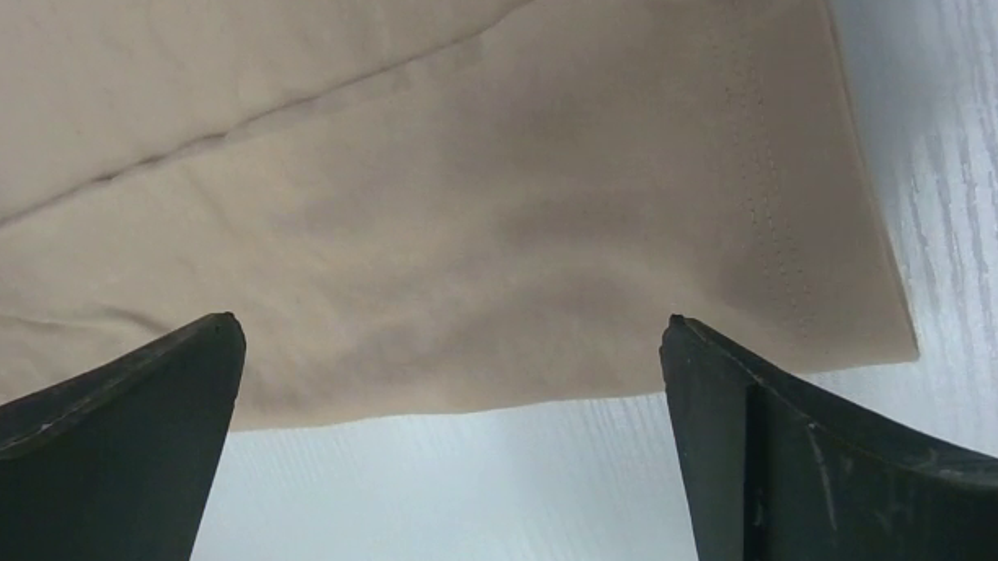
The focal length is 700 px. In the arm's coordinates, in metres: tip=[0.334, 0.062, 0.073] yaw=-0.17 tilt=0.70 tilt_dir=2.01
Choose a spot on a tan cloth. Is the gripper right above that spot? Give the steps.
Tan cloth: at (450, 229)
Going straight down, the gripper lands at: (537, 255)
Gap right in the picture ~ -0.026 m
Gap up in the picture ~ 0.006 m
Picture right, in the arm's axes = (cos(yaw), sin(yaw)) = (cos(-0.17), sin(-0.17)) = (0.986, -0.169)
Picture up, in the arm's axes = (-sin(yaw), cos(yaw)) = (0.169, 0.986)
Move = gap right * picture right + gap up * picture up = -0.026 * (0.986, -0.169) + 0.006 * (0.169, 0.986) = (-0.025, 0.010) m
New position = tip + move = (0.334, 0.062) + (-0.025, 0.010) = (0.309, 0.072) m
Distance to move = sqrt((-0.025)**2 + 0.010**2) = 0.027 m
Lined up (within 0.02 m)? 0.027 >= 0.02, so no
